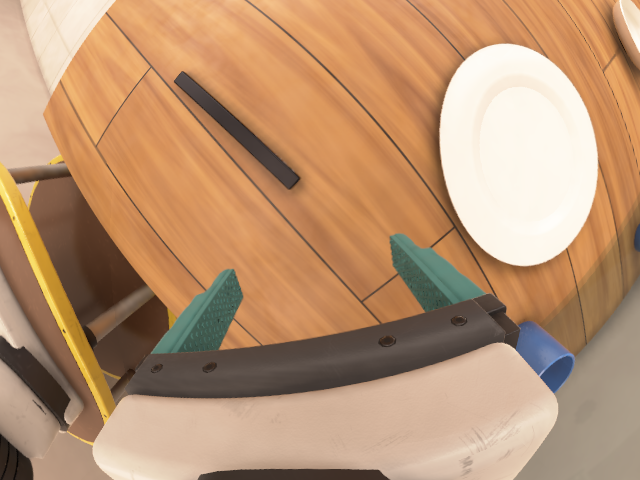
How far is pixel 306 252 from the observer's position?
0.272 meters

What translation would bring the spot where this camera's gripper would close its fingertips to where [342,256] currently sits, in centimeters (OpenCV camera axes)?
(2.7, -0.3, 8.7)

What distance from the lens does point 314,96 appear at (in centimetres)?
23.2

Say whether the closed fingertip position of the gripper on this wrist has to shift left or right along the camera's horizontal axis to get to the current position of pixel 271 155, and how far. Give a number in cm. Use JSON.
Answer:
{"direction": "left", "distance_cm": 4.1}

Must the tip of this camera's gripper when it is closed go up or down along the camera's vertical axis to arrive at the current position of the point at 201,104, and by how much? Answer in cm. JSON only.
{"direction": "up", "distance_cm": 15.6}

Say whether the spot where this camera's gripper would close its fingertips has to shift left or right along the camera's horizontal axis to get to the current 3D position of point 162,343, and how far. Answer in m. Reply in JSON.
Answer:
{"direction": "left", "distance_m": 0.067}

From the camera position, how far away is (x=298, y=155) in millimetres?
248

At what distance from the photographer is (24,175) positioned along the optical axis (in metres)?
0.232

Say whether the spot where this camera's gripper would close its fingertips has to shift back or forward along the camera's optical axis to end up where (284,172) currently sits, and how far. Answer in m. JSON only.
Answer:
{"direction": "forward", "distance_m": 0.057}

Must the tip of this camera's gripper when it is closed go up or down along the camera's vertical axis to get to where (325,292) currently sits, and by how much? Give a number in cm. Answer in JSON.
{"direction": "down", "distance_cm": 3.7}

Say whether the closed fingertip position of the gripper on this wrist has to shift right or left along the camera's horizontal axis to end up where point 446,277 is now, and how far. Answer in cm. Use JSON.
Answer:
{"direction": "right", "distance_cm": 5.9}

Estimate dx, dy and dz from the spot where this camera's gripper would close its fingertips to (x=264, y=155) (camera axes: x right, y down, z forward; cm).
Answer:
(-4.7, -9.9, 5.4)

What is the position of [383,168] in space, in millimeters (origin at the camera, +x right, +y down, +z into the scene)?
(61, -69, 247)

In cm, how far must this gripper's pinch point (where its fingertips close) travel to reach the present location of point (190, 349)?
10.1

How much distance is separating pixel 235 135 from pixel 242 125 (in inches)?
0.46

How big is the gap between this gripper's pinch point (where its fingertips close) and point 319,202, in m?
0.093

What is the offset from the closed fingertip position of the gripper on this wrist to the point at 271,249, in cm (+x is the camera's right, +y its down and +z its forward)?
(-4.6, -1.0, 8.8)

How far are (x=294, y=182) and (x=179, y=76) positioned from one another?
0.175m

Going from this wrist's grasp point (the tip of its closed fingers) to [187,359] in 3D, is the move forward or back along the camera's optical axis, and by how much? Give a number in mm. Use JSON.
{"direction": "back", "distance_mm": 114}
